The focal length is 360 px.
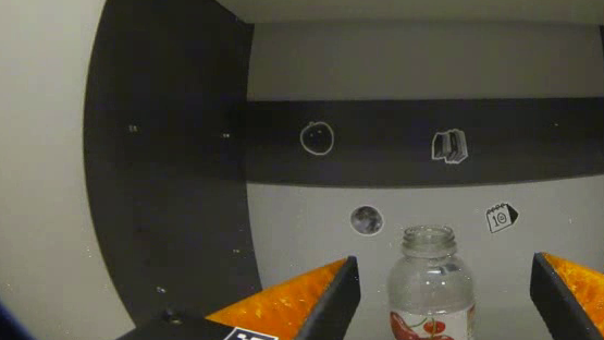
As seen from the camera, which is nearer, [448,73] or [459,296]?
[459,296]

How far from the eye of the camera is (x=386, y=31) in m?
0.374

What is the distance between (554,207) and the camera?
34.9 cm

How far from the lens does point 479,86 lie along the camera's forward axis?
0.353 m

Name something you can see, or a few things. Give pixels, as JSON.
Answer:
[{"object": "clear bottle", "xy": [432, 315]}]

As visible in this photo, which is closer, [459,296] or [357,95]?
[459,296]

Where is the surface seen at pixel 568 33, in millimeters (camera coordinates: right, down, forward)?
(316, -188, 307)

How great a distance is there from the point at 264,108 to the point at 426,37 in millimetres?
217

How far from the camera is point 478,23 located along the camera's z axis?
34.1cm

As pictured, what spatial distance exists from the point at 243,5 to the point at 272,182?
0.234 metres

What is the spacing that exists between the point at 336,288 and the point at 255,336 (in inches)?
2.14

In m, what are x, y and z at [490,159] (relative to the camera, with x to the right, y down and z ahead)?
(0.213, -0.009, 0.362)

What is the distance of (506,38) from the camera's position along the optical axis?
0.333 m

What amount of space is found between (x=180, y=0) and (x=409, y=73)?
0.884ft

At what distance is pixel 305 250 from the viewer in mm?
446

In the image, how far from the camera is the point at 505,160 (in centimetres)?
35.7

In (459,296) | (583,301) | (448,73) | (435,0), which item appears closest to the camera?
(583,301)

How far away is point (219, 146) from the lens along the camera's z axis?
0.388 meters
